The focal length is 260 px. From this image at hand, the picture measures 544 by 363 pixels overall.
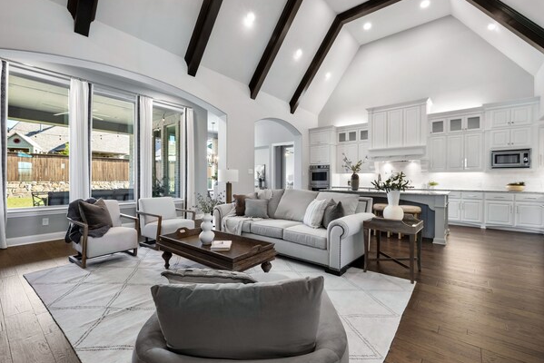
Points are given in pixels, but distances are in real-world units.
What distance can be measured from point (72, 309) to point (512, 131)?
7.94 m

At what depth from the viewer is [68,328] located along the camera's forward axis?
6.56 ft

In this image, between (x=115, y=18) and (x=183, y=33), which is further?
(x=183, y=33)

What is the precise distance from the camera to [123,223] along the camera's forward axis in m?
5.70

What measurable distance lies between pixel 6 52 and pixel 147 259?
3.12 metres

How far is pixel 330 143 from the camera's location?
7959 mm

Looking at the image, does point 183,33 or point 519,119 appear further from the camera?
point 519,119

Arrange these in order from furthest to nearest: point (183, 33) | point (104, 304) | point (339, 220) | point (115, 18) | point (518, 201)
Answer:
point (518, 201)
point (183, 33)
point (115, 18)
point (339, 220)
point (104, 304)

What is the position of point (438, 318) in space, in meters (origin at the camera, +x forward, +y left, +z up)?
(2.22, -1.41, -1.16)

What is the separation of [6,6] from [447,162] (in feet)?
27.0

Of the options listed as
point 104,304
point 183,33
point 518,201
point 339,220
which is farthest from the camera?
point 518,201

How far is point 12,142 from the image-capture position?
4.31m

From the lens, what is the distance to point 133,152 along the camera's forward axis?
5.83 m

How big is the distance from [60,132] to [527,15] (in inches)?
330

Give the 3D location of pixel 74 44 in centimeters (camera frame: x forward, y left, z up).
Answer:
(352, 271, 189)

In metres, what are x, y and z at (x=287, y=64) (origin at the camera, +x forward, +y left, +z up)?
(6.39, -0.38, 2.88)

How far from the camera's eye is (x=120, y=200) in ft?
18.7

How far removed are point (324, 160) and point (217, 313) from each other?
7.58 m

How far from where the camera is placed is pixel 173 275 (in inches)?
40.5

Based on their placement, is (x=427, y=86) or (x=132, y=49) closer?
(x=132, y=49)

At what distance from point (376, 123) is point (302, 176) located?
8.47 ft

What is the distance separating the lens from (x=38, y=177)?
463 centimetres

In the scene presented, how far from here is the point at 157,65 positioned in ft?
14.7
